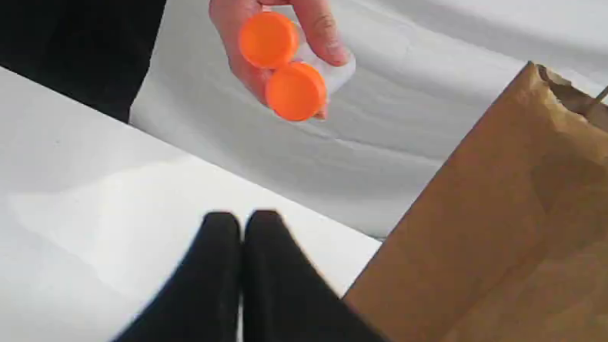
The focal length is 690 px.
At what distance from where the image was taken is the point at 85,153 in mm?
617

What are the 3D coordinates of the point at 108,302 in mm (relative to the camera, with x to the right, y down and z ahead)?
(-132, 88, 469)

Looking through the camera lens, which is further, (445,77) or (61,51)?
(445,77)

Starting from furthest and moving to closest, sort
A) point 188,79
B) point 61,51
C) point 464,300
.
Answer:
1. point 188,79
2. point 61,51
3. point 464,300

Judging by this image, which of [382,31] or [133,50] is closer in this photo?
[133,50]

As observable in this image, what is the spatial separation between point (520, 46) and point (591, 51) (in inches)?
5.17

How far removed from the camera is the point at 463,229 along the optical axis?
42.6 cm

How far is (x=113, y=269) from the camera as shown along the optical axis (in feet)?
1.641

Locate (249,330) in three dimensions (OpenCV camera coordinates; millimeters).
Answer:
(-7, 21, 96)

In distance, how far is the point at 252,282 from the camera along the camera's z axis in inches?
3.68

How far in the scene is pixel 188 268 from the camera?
0.313 ft

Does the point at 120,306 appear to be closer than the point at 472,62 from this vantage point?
Yes

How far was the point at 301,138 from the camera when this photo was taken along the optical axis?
1507 mm

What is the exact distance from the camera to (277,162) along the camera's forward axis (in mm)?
1511

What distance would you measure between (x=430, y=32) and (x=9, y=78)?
0.941m

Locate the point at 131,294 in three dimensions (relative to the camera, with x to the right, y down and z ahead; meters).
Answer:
(-0.121, 0.086, 0.489)

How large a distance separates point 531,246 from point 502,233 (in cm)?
2.0

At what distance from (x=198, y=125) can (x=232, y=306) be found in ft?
4.525

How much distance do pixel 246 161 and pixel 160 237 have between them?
3.116ft

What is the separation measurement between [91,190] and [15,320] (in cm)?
17.5

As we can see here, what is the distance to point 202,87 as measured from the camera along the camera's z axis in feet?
4.492

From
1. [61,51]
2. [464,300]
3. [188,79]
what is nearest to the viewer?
[464,300]

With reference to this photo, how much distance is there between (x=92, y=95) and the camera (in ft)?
2.600
